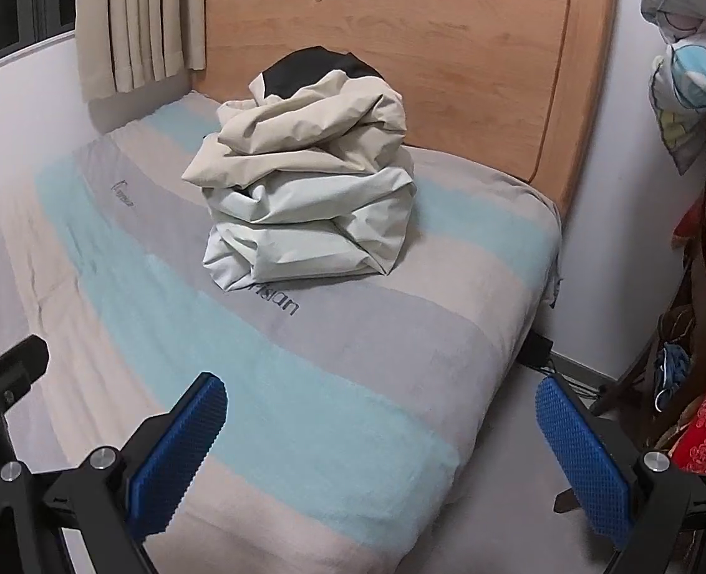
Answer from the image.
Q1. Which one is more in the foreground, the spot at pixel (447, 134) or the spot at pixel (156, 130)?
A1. The spot at pixel (447, 134).

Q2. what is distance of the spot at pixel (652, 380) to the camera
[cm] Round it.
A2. 55 centimetres.

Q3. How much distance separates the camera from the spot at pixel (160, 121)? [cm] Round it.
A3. 110 centimetres.

